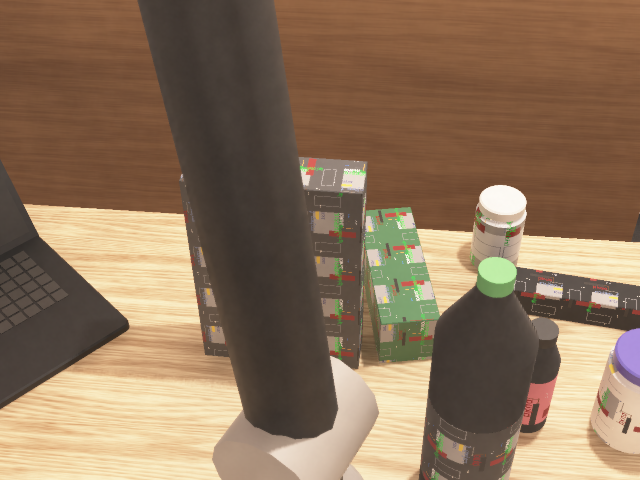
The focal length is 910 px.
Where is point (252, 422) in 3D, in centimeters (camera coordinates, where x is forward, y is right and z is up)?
(75.1, -5.6, -15.1)

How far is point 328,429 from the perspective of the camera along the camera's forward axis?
0.761 metres

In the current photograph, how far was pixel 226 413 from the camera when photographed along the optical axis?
1.002m

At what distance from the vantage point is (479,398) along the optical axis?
761mm

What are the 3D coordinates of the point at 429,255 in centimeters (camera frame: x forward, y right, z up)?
(118.4, 14.2, -2.0)

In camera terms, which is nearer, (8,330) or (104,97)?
(8,330)

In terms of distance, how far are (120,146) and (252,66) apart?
1.075m

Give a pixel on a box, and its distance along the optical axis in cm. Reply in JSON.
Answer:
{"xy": [398, 287], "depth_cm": 104.7}

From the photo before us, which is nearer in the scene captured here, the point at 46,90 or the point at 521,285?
the point at 521,285

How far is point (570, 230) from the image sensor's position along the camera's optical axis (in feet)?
5.203

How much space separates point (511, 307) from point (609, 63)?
0.758 m

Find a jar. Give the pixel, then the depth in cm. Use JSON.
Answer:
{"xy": [498, 224], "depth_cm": 109.5}

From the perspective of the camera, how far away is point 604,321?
1.082 m

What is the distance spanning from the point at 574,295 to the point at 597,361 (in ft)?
0.266

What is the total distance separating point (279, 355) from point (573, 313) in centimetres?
52.2

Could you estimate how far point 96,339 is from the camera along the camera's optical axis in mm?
1069

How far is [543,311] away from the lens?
1.095 m

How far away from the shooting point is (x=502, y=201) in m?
1.100

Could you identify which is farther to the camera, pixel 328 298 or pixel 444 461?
pixel 328 298
